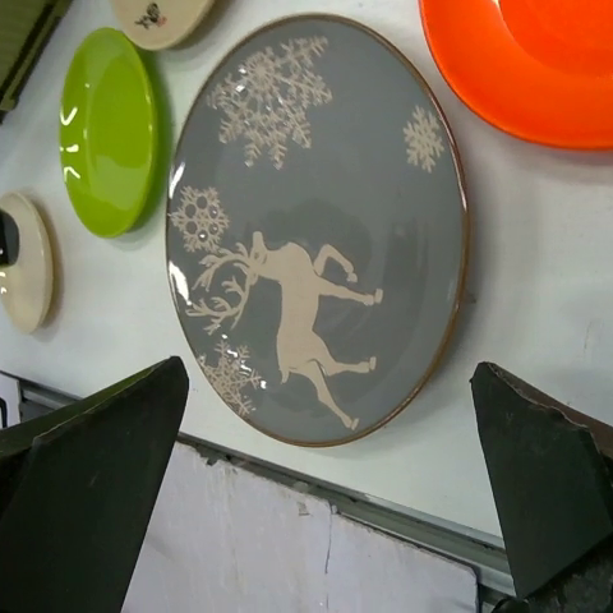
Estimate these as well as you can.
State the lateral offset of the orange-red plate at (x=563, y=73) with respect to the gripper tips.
Roughly 8.1cm right.
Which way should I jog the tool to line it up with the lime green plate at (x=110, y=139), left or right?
Left for the lime green plate at (x=110, y=139).
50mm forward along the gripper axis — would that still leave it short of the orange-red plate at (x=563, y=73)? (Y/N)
Y
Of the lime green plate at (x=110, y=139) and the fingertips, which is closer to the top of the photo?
The lime green plate at (x=110, y=139) is nearer the top of the photo than the fingertips.
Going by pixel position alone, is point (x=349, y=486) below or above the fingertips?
In the photo, point (x=349, y=486) is below the fingertips.
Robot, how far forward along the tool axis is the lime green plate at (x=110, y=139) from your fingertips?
The lime green plate at (x=110, y=139) is 26.7cm ahead.
